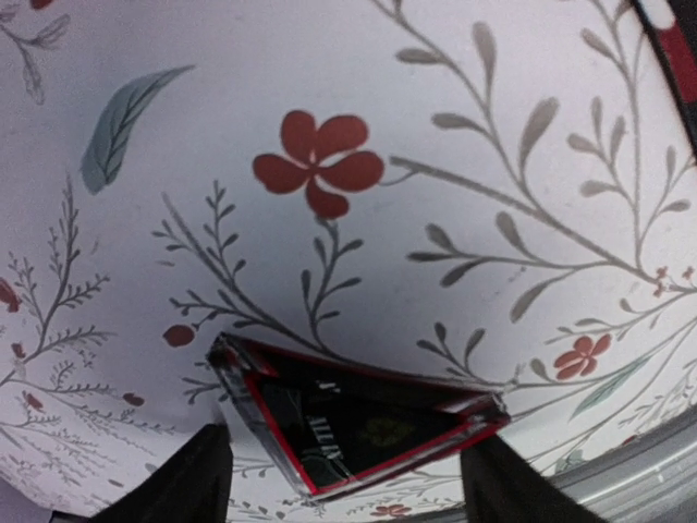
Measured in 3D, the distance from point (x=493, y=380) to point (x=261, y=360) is 0.05 meters.
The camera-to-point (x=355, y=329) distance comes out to 0.07 meters.
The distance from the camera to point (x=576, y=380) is 0.08 meters.
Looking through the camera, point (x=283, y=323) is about 0.07 meters away.
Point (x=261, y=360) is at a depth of 0.08 meters.
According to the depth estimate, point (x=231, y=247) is 0.07 meters from the camera.
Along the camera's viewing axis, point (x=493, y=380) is 0.08 meters out.
